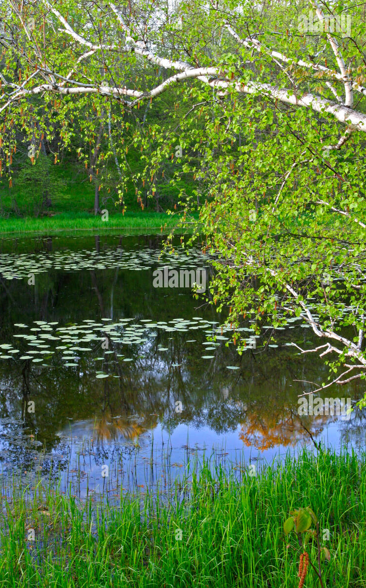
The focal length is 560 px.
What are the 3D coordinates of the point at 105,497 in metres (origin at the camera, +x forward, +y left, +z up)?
(4.89, 0.68, -1.78)

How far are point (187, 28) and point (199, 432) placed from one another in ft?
15.7

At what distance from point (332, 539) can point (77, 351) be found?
6.13 metres

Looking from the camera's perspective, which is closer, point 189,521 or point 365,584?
point 365,584

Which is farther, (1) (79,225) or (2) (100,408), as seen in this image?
(1) (79,225)

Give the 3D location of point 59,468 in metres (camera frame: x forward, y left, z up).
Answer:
(5.45, 1.21, -1.71)

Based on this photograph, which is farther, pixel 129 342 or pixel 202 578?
pixel 129 342

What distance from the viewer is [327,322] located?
16.0 ft

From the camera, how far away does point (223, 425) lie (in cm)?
678

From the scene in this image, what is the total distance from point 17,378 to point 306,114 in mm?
5884

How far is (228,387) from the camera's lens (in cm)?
806

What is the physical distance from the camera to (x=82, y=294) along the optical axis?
14079 mm

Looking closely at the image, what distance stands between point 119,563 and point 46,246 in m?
20.6

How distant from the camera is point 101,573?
11.5 feet

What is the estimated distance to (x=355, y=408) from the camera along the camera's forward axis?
7.16 meters

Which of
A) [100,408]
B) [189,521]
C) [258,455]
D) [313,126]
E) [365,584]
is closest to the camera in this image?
[365,584]

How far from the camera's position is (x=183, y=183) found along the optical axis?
38308mm

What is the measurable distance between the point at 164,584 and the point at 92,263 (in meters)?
15.5

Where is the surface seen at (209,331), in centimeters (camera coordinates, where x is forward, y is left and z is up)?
(1072, -50, -71)

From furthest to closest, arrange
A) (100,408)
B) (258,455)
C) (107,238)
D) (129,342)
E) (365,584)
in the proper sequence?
(107,238) > (129,342) > (100,408) > (258,455) > (365,584)

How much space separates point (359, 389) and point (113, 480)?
4.07 metres

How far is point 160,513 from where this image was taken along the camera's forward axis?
4.54 m

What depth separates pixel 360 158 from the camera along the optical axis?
18.4 feet
